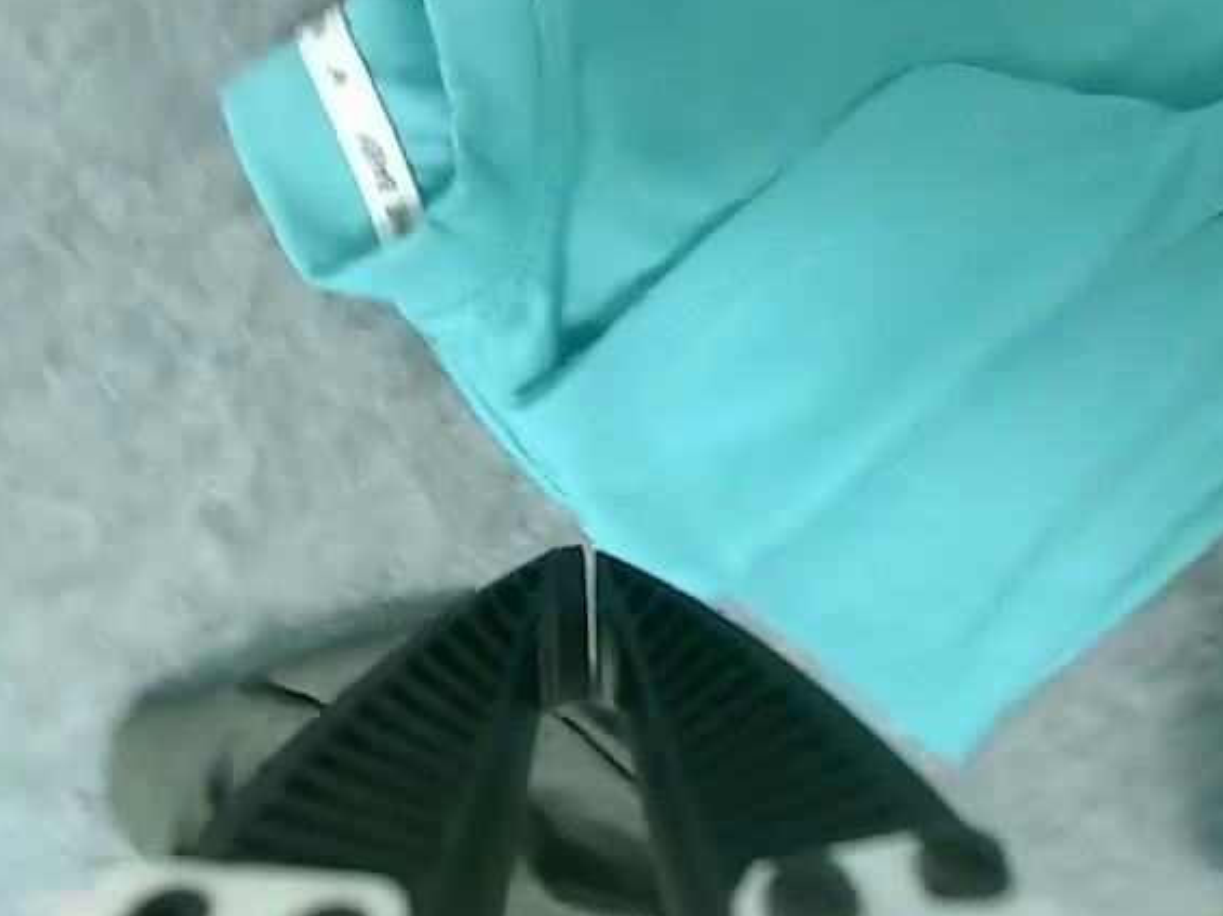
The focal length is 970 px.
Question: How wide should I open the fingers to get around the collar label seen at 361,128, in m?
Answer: Approx. 0.012 meters

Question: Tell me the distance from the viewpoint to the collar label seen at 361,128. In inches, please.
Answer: Approx. 7.7 inches

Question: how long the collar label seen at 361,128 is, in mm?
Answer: Approx. 45 millimeters

